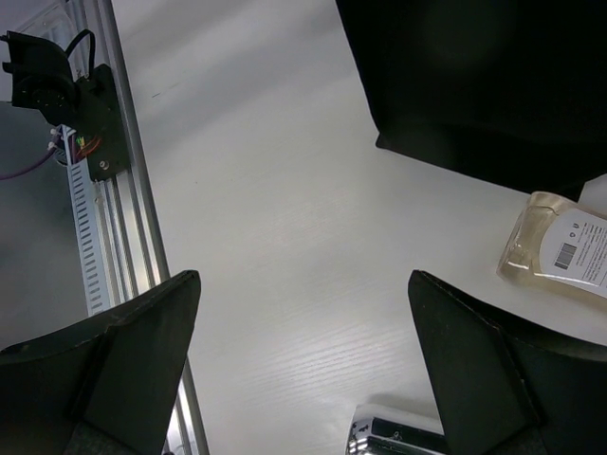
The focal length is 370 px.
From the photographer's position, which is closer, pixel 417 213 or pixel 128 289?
pixel 417 213

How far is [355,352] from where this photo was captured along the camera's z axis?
401 millimetres

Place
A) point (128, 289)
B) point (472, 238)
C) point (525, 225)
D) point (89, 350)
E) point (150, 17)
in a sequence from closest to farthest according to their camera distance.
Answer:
point (89, 350)
point (525, 225)
point (472, 238)
point (128, 289)
point (150, 17)

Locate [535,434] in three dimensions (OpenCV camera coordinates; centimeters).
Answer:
(4.3, 3.8, 6.9)

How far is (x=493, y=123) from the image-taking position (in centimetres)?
29.9

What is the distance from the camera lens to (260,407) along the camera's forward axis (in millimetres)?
422

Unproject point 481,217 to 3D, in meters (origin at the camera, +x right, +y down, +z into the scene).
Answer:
(0.182, -0.015, 0.387)

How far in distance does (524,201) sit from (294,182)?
25.5 cm

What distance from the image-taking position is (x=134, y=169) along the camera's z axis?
1.798 ft

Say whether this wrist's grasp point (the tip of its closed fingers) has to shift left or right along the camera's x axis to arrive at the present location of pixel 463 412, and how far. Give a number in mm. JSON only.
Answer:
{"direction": "right", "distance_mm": 44}

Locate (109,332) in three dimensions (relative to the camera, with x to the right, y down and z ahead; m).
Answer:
(-0.046, 0.024, 0.086)

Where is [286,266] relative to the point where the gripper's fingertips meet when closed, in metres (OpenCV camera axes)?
(-0.023, 0.023, 0.296)

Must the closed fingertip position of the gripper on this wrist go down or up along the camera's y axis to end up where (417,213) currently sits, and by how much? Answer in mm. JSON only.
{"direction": "up", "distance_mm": 39}

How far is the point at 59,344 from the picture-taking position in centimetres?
7.7

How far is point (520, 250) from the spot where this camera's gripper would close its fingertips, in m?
0.27

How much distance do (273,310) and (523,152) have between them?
0.30 meters

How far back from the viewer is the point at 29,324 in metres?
0.56

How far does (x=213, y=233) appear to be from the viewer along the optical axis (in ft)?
1.59

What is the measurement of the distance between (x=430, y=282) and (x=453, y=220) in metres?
0.29

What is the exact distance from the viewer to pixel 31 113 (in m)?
0.65

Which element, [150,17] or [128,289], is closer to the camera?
[128,289]

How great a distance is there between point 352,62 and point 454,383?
0.45 metres

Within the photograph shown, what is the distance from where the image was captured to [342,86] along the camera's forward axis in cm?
46.7

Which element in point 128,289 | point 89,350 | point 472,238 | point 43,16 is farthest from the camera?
point 43,16

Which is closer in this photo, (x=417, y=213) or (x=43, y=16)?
(x=417, y=213)

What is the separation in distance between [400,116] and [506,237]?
0.17 meters

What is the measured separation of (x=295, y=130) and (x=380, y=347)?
0.28 meters
